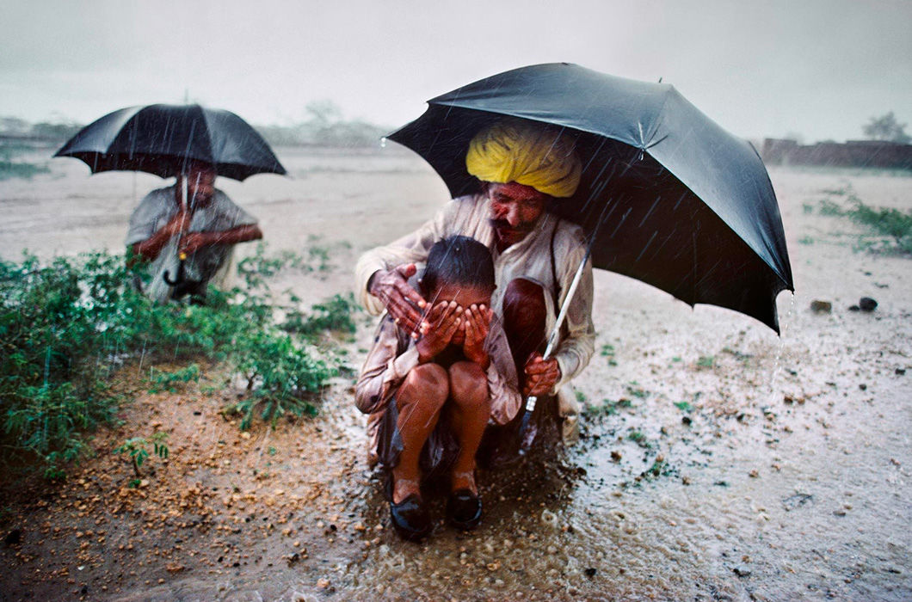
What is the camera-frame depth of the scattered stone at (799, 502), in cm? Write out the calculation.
Edge pixels: (784, 509), (812, 494)
True size across the line of sight ~ 15.4 cm
Size in the image = sqrt((812 - 784)**2 + (509 - 494)**2) = 32 px
Focal length ~ 590 px
Distance from the camera = focal length * true size / size in the image = 590 * 15.4 / 32 = 283.9 cm
